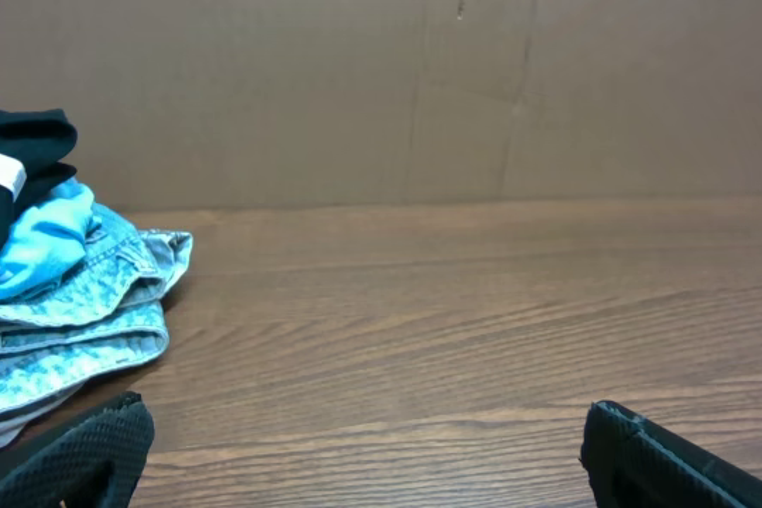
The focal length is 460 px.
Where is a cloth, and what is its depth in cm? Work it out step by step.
Location: (43, 251)
Edge pixels: (9, 238), (53, 285)
Apparent span = √((53 - 9)² + (285 - 238)²) = 64 px
Real span ≈ 4.1 cm
Depth = focal length · real span / apparent span = 460 · 4.1 / 64 = 29.5 cm
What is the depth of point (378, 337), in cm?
39.1
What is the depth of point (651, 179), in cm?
72.4
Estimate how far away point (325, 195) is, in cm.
62.6
